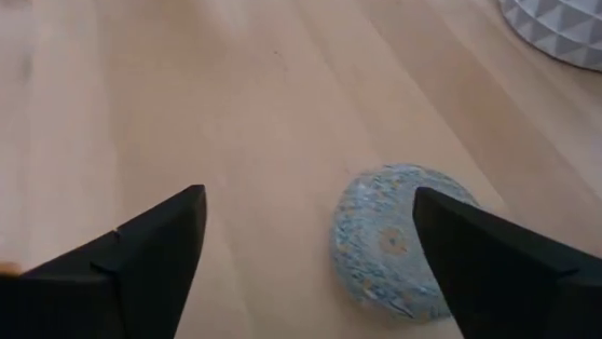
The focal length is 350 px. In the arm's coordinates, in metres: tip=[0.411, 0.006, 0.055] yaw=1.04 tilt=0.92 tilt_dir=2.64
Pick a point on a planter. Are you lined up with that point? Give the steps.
Planter: at (574, 4)
Going straight down, the gripper lands at: (309, 259)
Error right in the image ≈ 0.160 m
Error up in the image ≈ 0.134 m
Image right, in the arm's axes = (cos(yaw), sin(yaw)) = (cos(1.04), sin(1.04)) = (0.506, 0.862)
Image up, in the arm's axes = (-sin(yaw), cos(yaw)) = (-0.862, 0.506)
Move = error right * image right + error up * image up = 0.160 * (0.506, 0.862) + 0.134 * (-0.862, 0.506) = (-0.035, 0.206) m
Target = tip + move = (0.411, 0.006) + (-0.035, 0.206) = (0.376, 0.212) m
Length of the move = sqrt((-0.035)^2 + 0.206^2) = 0.209 m
Lined up (within 0.02 m)? 0.209 >= 0.02, so no
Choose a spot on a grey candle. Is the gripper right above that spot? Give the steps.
Grey candle: at (396, 240)
Going straight down, the gripper lands at: (309, 259)
Error right in the image ≈ 0.033 m
Error up in the image ≈ -0.001 m
Image right, in the arm's axes = (cos(yaw), sin(yaw)) = (cos(1.04), sin(1.04)) = (0.506, 0.862)
Image up, in the arm's axes = (-sin(yaw), cos(yaw)) = (-0.862, 0.506)
Move = error right * image right + error up * image up = 0.033 * (0.506, 0.862) + (-0.001) * (-0.862, 0.506) = (0.018, 0.028) m
Target = tip + move = (0.411, 0.006) + (0.018, 0.028) = (0.429, 0.034) m
Length of the move = sqrt(0.018^2 + 0.028^2) = 0.033 m
Lined up (within 0.02 m)? 0.033 >= 0.02, so no
